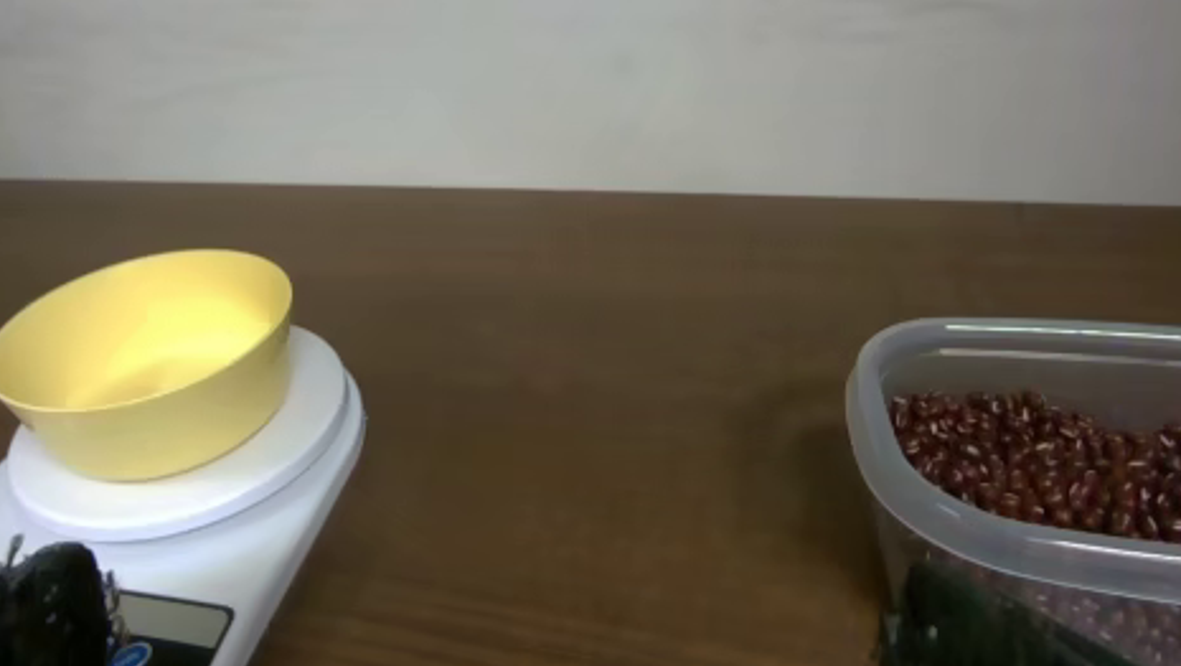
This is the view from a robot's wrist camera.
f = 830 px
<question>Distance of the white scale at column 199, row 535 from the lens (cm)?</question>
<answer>approximately 31.2 cm</answer>
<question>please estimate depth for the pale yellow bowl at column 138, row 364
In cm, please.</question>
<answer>approximately 38.2 cm</answer>
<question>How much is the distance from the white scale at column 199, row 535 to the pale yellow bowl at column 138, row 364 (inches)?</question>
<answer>approximately 4.2 in</answer>
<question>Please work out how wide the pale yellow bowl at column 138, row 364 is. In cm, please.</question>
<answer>approximately 10.8 cm</answer>
